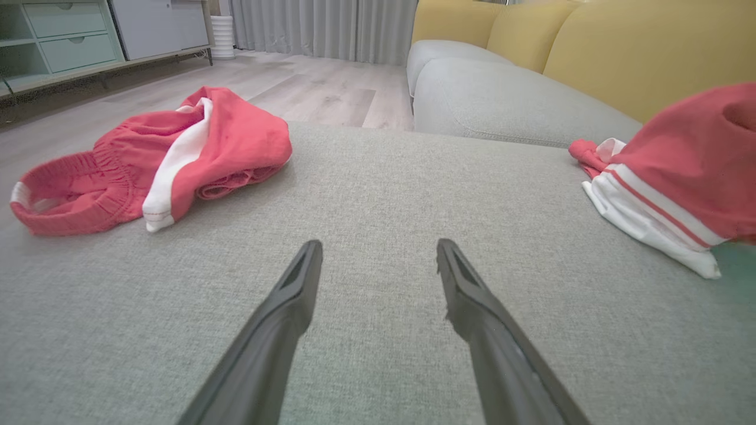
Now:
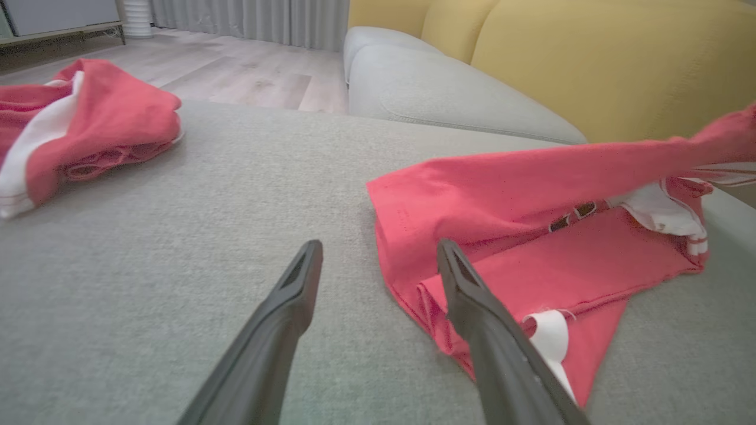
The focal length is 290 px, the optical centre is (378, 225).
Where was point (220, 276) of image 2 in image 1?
[343, 300]
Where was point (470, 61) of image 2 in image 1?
[542, 71]
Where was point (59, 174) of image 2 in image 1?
[195, 194]
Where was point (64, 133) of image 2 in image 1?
[198, 156]
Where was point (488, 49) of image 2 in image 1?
[564, 58]
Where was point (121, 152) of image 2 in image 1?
[247, 175]
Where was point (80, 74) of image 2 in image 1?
[207, 101]
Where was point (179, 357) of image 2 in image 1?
[315, 380]
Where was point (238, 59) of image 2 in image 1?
[309, 76]
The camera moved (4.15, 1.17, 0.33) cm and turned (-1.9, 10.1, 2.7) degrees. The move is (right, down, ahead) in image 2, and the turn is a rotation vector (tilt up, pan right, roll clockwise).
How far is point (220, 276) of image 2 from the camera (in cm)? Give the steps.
Same point in image 1: (343, 300)
Lens distortion: small
With the camera's turn undone = (343, 300) rotated by (1.9, -10.1, -2.7) degrees = (293, 295)
Disparity in x = 293 − 220 = 73 px
Pixels from centre = 293 − 378 = -85 px
Depth = (focal length × move right − pixels from centre × move ahead) ÷ disparity = (290 × 4.15 − (-85) × 0.33) ÷ 73 = (1203.5 − (-28.05)) ÷ 73 = 1231.55 ÷ 73 = 16.9 cm
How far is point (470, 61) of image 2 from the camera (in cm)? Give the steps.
Same point in image 1: (542, 71)
Lens distortion: small
With the camera's turn undone = (542, 71) rotated by (1.9, -10.1, -2.7) degrees = (475, 65)
Disparity in x = 475 − 470 = 5 px, too small to triangulate
Depth ≈ 154.0 cm
